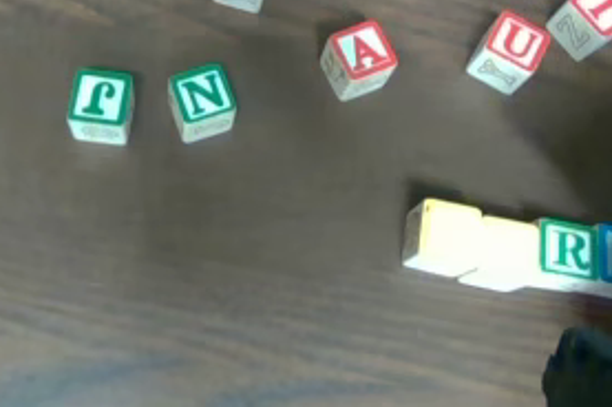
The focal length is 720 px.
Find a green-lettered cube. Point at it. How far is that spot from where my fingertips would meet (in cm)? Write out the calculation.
Where the fingertips would meet: at (202, 370), depth ≈ 9.5 cm
Green-lettered cube: at (104, 91), depth ≈ 37.5 cm
Forward = object depth - fingertip depth = 37.5 - 9.5 = 28.0 cm
Right of the fingertips ≈ -5.4 cm
Down from the fingertips ≈ -4.6 cm
Distance = sqrt(forward^2 + right^2 + down^2) = sqrt(28.0^2 + (-5.4)^2 + (-4.6)^2) = 28.9 cm
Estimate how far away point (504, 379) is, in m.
0.361
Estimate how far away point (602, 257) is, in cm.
35.6
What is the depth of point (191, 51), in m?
0.420
